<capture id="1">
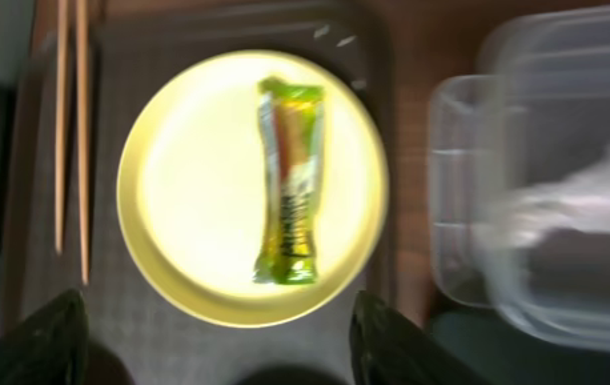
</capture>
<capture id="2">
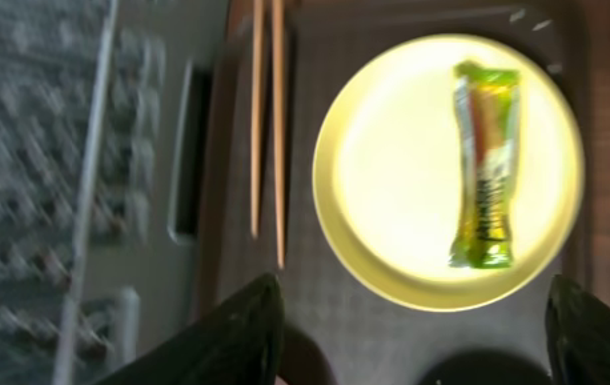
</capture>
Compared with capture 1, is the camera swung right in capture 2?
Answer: no
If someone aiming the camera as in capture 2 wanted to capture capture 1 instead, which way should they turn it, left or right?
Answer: right
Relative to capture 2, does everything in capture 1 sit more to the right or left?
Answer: left
